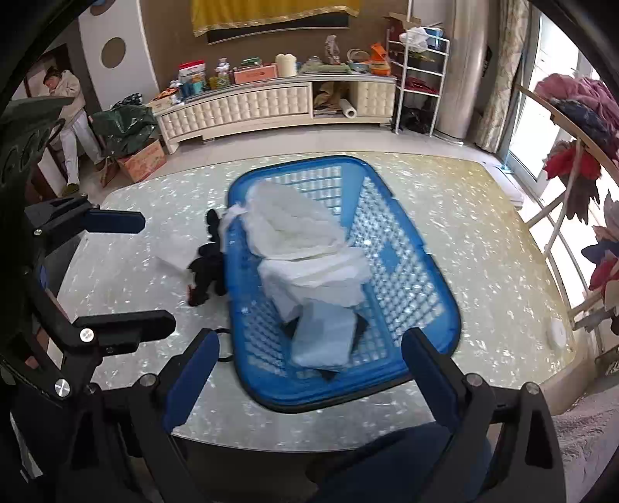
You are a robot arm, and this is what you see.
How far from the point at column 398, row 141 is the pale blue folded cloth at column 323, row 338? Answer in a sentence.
I'd say 1.51 metres.
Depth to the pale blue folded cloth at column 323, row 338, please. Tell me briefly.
0.26 metres, roughly.
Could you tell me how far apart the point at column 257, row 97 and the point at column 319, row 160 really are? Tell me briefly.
~1.37 metres
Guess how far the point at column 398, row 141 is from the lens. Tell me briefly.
1.35 metres from the camera.
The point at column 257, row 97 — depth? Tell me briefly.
Looks like 1.22 metres.
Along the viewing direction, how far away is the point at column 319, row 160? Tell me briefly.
Depth: 0.27 metres.
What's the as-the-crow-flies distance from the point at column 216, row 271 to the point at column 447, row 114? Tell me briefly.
About 1.83 metres.
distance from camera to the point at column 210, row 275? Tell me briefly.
Somewhere near 0.29 metres.
